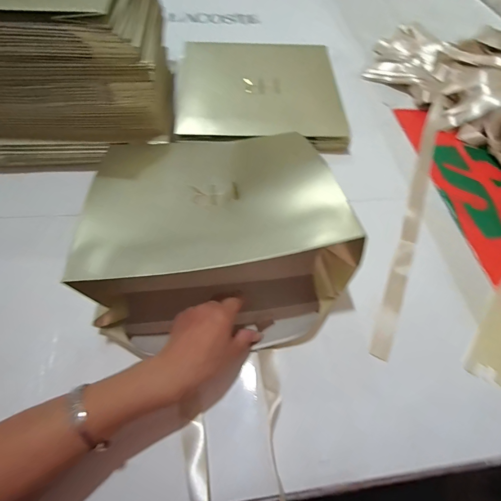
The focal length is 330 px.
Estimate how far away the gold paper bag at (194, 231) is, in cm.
43.3
